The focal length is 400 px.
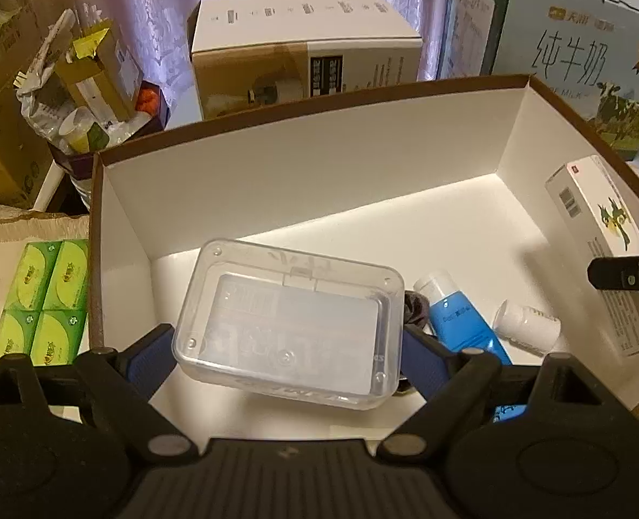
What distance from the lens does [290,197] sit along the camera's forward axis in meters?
0.30

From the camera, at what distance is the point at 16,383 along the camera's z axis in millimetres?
72

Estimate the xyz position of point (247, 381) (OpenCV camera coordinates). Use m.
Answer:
(-0.023, 0.039, 0.124)

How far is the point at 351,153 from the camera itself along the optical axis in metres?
0.29

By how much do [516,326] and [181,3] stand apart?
4.382ft

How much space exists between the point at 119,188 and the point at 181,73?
1.24 m

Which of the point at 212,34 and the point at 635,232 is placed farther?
the point at 212,34

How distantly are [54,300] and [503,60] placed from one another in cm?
61.4

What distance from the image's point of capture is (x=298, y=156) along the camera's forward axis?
27.3 centimetres

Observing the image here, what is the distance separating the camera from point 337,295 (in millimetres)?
139

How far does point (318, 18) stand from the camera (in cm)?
28.8

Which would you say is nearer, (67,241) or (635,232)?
(635,232)

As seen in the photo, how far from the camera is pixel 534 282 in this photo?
303mm

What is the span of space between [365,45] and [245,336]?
0.24 meters

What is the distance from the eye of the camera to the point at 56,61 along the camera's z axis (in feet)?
2.10

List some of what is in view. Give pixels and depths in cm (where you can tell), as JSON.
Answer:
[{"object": "white appliance carton", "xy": [299, 47], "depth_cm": 26.6}, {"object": "small white bottle", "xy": [528, 325], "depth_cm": 25.3}, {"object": "clear plastic case", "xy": [293, 316]}]

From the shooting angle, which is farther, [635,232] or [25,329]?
[25,329]

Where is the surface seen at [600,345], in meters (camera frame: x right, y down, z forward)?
(0.227, 0.072, 0.260)
